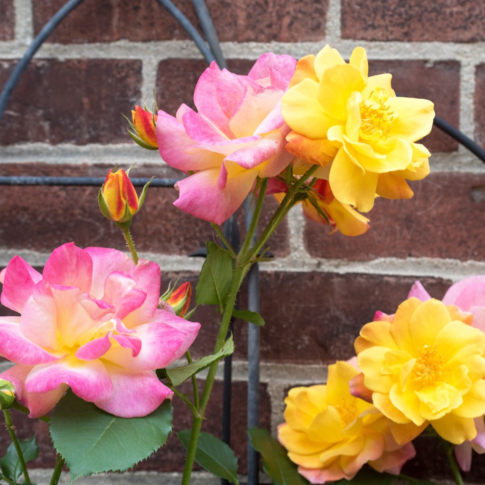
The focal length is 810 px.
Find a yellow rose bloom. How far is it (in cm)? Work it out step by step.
Position in the image: (356, 128)
Edges: (298, 62), (411, 196)
Span in the image = √((411 - 298)² + (196 - 62)²) = 175 px
Physical span ≈ 10.5 cm
Distance from the camera = focal length · physical span / span in the image = 810 · 10.5 / 175 = 48.6 cm
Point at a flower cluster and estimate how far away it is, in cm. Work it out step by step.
Position in the image: (296, 135)
Edges: (140, 135), (429, 130)
Span in the image = √((429 - 140)² + (135 - 130)²) = 289 px
Physical span ≈ 17.4 cm
Distance from the camera = focal length · physical span / span in the image = 810 · 17.4 / 289 = 48.8 cm
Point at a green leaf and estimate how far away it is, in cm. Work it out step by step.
Position in the image: (104, 436)
Edges: (50, 436), (167, 435)
Span in the image = √((167 - 50)² + (436 - 435)²) = 117 px
Physical span ≈ 6.6 cm
Distance from the camera = focal length · physical span / span in the image = 810 · 6.6 / 117 = 45.7 cm
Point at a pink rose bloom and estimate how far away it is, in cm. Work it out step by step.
Position in the image: (228, 136)
Edges: (184, 211), (273, 53)
Span in the image = √((273 - 184)² + (211 - 53)²) = 181 px
Physical span ≈ 10.9 cm
Distance from the camera = focal length · physical span / span in the image = 810 · 10.9 / 181 = 48.8 cm
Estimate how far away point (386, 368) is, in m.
0.585
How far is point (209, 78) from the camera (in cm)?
50.7
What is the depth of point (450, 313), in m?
0.606
